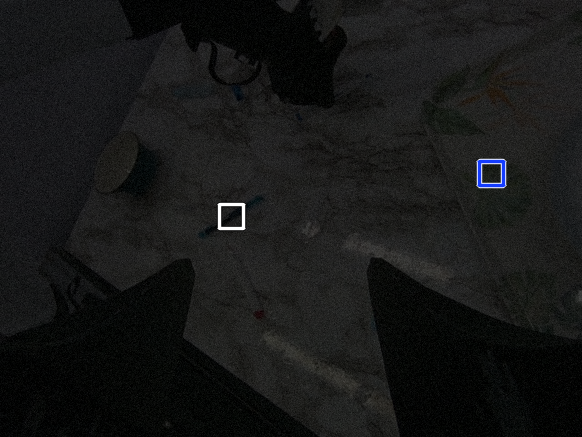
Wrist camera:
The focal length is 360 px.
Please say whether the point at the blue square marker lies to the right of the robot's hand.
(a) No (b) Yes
b
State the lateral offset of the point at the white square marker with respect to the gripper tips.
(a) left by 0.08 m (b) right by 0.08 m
a
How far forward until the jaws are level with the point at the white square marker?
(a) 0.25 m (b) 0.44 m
a
